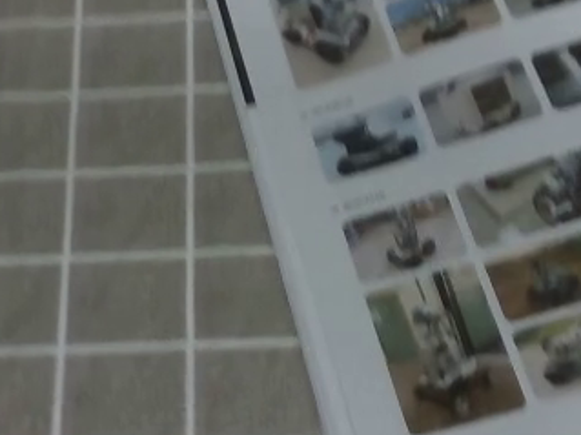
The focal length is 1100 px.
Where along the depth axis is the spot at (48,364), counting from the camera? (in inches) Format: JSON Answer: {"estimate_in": 15.8}
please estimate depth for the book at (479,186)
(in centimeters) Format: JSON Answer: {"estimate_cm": 42.8}
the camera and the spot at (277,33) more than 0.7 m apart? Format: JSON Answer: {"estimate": false}
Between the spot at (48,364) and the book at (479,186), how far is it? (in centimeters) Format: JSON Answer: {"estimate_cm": 17.7}
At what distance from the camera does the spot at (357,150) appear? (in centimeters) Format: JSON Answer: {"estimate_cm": 44.3}
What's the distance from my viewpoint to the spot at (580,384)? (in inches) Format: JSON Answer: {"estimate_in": 15.6}
